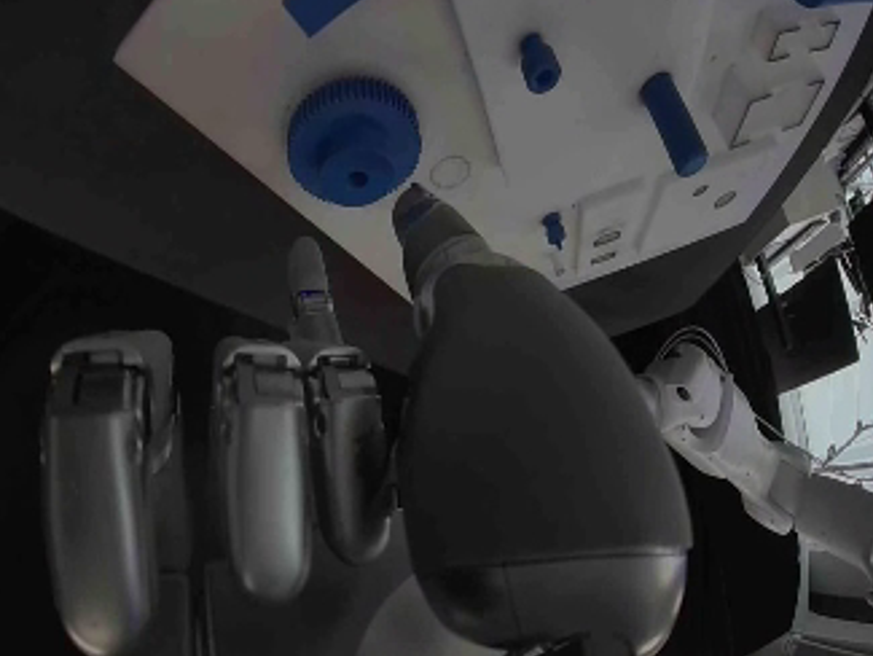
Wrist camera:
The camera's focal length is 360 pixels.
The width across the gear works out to 5.7cm.
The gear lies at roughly 13.9cm from the camera.
